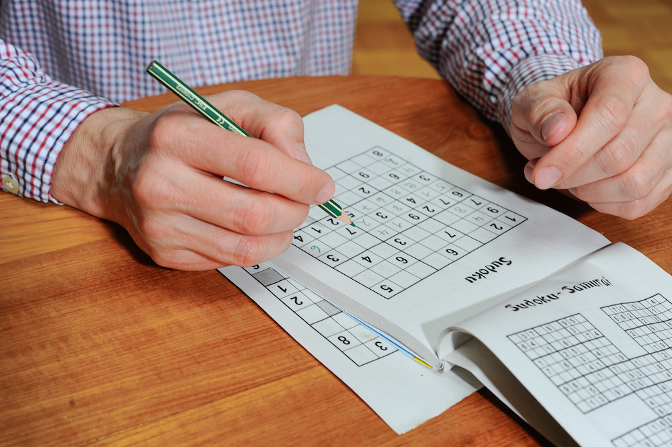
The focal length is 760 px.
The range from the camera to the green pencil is 14.7 in.
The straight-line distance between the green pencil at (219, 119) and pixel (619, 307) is 8.6 in.
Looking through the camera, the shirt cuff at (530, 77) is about 20.7 in away.
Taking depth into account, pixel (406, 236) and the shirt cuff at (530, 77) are 6.9 in apart.
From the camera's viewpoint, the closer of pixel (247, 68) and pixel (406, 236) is pixel (406, 236).
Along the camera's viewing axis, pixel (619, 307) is 14.6 in out.
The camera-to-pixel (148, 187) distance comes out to 14.6 in.
